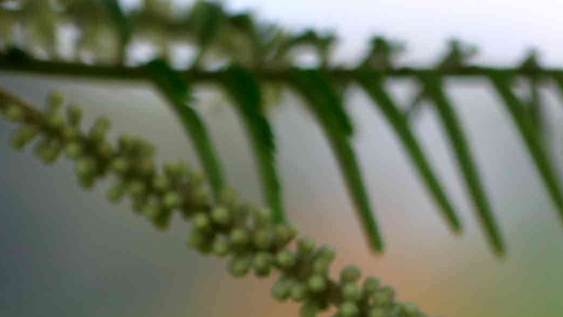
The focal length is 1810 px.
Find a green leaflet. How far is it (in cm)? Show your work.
Pixel: (339, 143)
Opposite edges: (308, 70), (381, 249)
Size in pixels = √((381 − 308)² + (249 − 70)²) = 193 px
Physical size ≈ 3.0 cm
Distance from the camera = focal length × physical size / size in pixels = 1810 × 3.0 / 193 = 28.1 cm
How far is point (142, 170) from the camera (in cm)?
25.9
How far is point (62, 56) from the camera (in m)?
0.295
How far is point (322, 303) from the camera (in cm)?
24.1
